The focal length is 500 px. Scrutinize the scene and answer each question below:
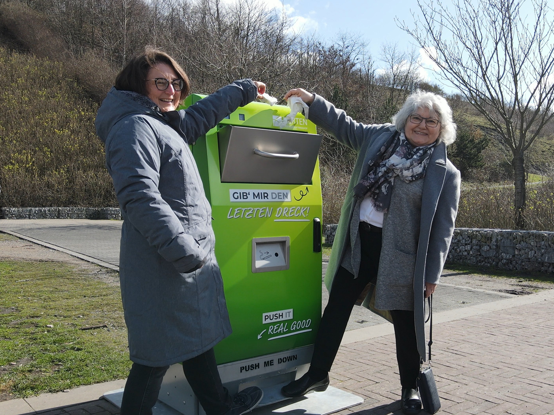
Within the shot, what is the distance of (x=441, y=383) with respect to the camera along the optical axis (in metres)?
3.46

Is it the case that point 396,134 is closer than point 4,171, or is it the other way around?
point 396,134

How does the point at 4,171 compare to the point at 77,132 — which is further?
the point at 77,132

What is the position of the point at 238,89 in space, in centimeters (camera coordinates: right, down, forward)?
(-21, -65, 275)

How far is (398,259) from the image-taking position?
2.89 meters

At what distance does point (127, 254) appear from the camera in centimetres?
223

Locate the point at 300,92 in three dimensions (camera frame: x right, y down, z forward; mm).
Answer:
(142, -704, 3066)

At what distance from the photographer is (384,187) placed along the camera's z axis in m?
2.92

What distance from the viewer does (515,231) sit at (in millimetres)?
8431

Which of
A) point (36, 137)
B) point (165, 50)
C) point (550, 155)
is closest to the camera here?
point (165, 50)

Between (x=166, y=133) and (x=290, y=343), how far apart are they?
157 cm

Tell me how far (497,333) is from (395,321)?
2.21 m

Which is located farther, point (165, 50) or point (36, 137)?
point (36, 137)

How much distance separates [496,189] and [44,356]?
10.7 meters

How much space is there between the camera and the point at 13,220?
16.2 meters

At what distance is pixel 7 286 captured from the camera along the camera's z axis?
6038mm

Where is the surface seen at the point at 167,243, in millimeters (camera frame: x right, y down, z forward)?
(-437, 145, 2014)

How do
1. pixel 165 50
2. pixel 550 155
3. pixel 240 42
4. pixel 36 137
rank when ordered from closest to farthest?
pixel 240 42 → pixel 165 50 → pixel 36 137 → pixel 550 155

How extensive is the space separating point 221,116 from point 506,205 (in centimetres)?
860

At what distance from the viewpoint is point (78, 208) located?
1804 centimetres

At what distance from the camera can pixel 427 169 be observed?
9.47 feet

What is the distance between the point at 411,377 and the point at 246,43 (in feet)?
42.3

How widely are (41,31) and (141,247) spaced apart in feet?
120
